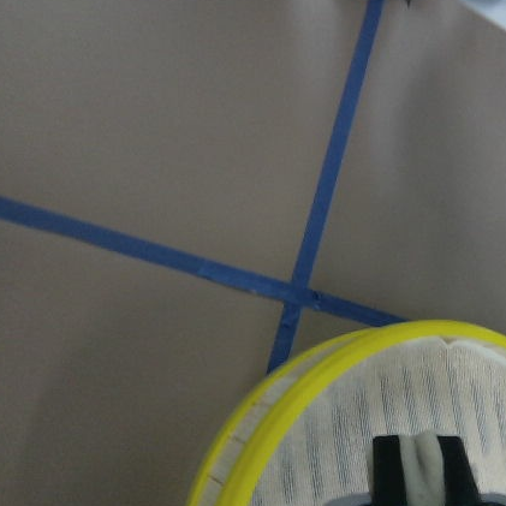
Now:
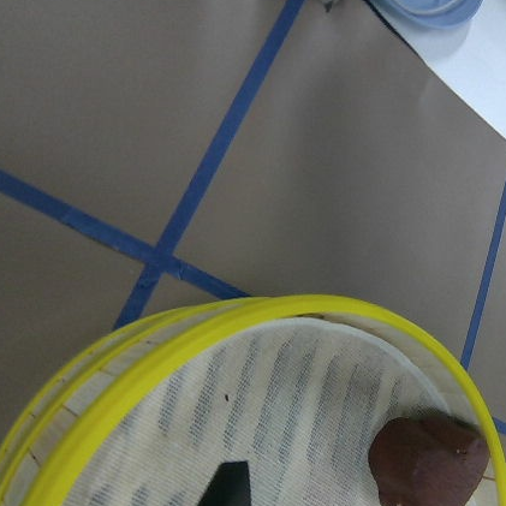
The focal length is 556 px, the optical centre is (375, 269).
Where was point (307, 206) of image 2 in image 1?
[426, 210]
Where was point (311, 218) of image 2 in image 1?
[433, 222]
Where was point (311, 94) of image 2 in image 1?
[408, 93]
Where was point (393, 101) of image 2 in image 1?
[489, 81]
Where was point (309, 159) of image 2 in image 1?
[419, 161]
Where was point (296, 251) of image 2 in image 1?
[425, 260]
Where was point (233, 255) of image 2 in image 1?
[366, 276]
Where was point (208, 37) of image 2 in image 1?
[298, 58]
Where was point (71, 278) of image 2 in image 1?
[220, 330]
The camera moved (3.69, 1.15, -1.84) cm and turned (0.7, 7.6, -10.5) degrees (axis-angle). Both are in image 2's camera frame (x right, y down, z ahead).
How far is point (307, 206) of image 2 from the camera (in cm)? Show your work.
Same point in image 1: (426, 210)
Lens distortion: small
With the camera's turn undone = (426, 210) rotated by (-0.7, -7.6, 10.5) degrees = (362, 221)
Shift in x = 362 − 307 = 55 px
Pixels from centre = 362 − 375 = -13 px
Depth = (focal length × move right − pixels from centre × move ahead) / shift = (556 × 3.69 − (-13) × (-1.84)) / 55 = (2051.64 − 23.92) / 55 = 2027.72 / 55 = 36.9 cm
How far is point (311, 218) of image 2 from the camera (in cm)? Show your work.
Same point in image 1: (433, 222)
Lens distortion: small
With the camera's turn undone = (433, 222) rotated by (-0.7, -7.6, 10.5) degrees = (366, 234)
Shift in x = 366 − 311 = 55 px
Pixels from centre = 366 − 375 = -9 px
Depth = (focal length × move right − pixels from centre × move ahead) / shift = (556 × 3.69 − (-9) × (-1.84)) / 55 = (2051.64 − 16.56) / 55 = 2035.08 / 55 = 37.0 cm
